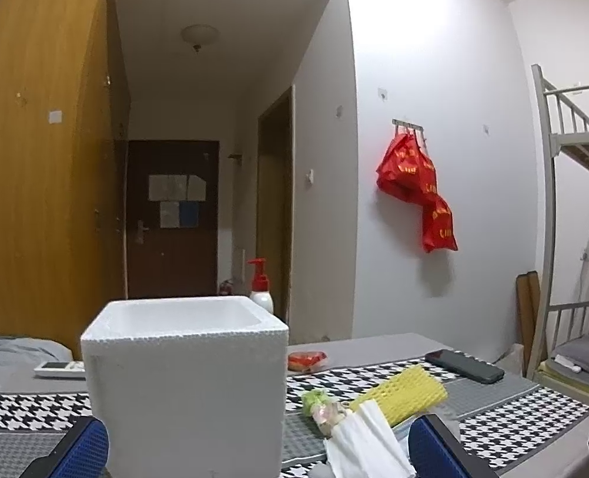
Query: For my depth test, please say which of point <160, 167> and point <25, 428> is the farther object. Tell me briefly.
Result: Point <160, 167> lies farther out.
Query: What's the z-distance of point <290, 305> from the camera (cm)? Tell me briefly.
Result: Point <290, 305> sits about 243 cm away.
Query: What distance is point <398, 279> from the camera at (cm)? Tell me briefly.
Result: Point <398, 279> sits about 177 cm away.
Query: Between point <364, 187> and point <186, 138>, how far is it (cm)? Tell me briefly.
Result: approx 289 cm
